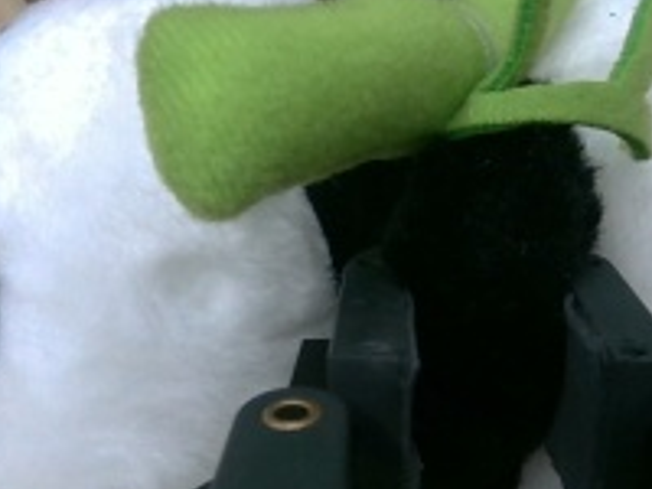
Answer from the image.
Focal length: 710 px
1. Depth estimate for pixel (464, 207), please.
Approximately 9.0 cm.
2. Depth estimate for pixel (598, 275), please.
Approximately 8.9 cm.
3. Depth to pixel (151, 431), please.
Approximately 9.5 cm.
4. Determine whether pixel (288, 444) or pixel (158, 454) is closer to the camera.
Pixel (288, 444).
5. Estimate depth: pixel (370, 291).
Approximately 8.8 cm.
